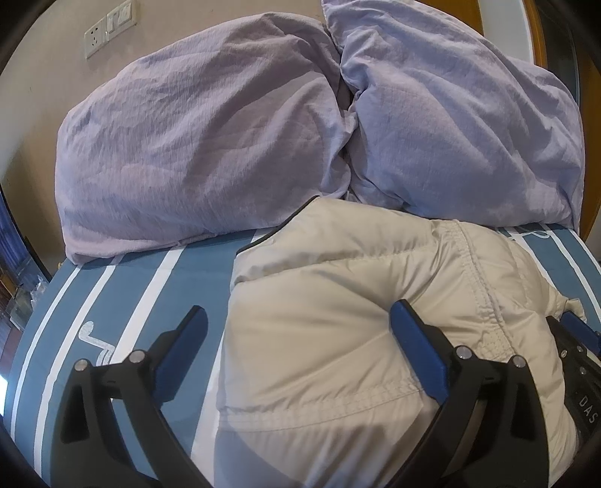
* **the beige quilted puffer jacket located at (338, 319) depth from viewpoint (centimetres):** 10.4
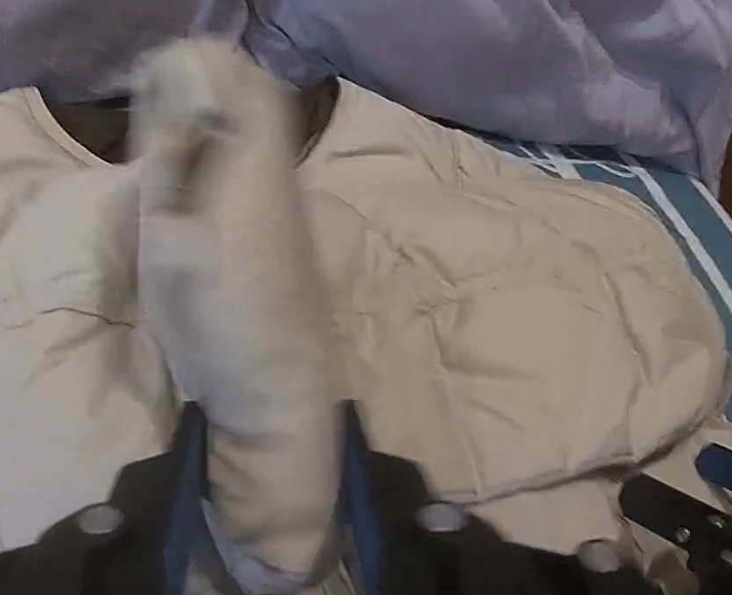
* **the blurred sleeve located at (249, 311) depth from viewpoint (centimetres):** 10.7
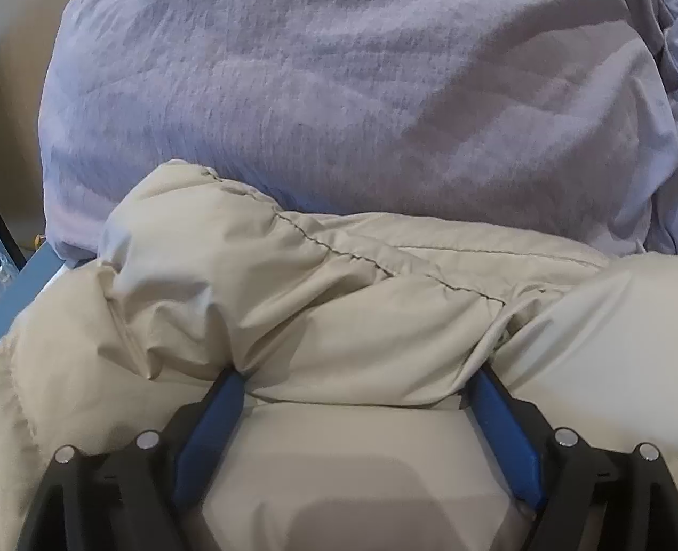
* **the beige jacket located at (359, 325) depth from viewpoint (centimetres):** 10.1
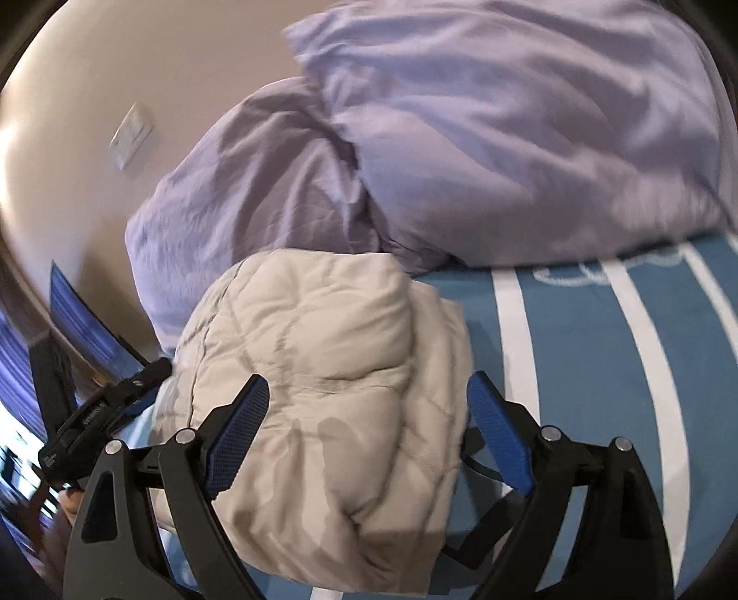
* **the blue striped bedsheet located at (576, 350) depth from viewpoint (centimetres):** 19.4
